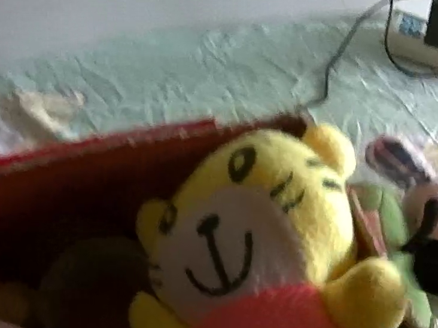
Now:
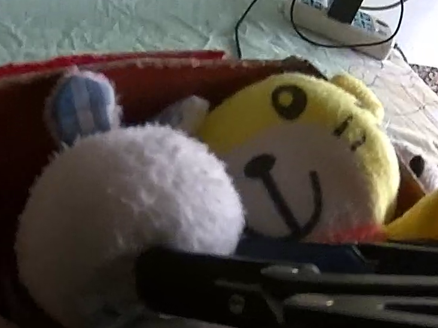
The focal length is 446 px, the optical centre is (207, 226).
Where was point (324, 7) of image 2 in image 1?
[421, 34]
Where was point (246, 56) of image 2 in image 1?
[333, 95]
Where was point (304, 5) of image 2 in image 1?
[401, 33]
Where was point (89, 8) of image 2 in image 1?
[188, 59]
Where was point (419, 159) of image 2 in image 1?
out of view
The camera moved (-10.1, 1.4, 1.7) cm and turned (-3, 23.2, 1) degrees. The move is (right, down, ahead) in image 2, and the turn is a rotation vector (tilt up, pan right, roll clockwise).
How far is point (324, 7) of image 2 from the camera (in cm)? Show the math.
Match in image 1: (421, 34)
Lens distortion: too large to triangulate
Depth by eye: about 55.9 cm
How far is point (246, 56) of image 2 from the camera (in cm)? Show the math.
Match in image 1: (333, 95)
Lens distortion: too large to triangulate
Depth by eye: about 47.3 cm
